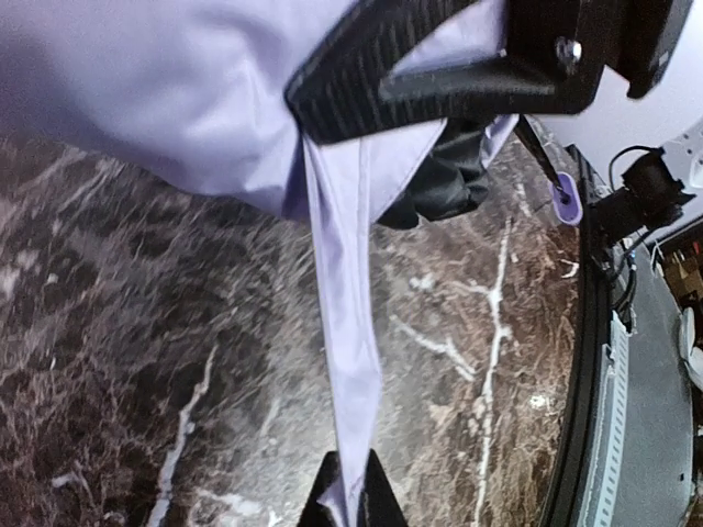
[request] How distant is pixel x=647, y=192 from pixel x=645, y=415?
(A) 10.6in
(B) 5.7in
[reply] A
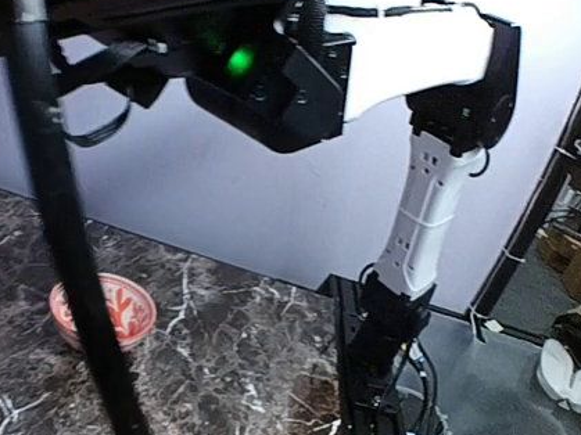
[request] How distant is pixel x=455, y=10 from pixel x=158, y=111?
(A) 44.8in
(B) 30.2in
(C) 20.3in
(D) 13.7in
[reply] C
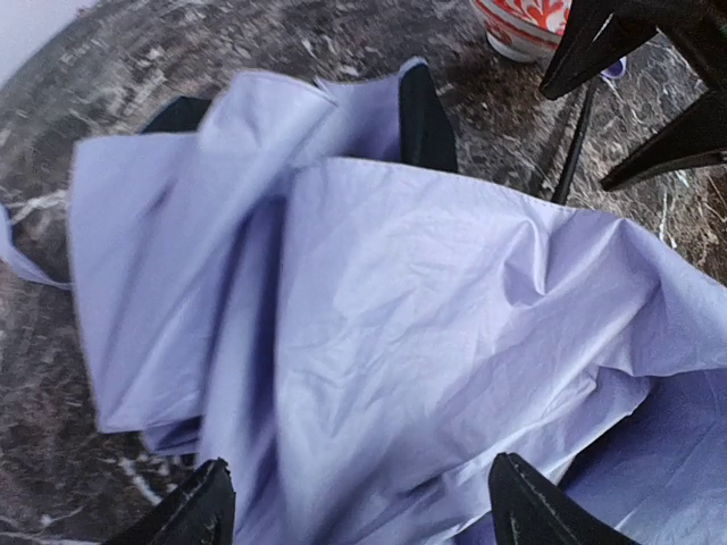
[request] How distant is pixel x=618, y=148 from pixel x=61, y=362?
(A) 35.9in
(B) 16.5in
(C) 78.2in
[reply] B
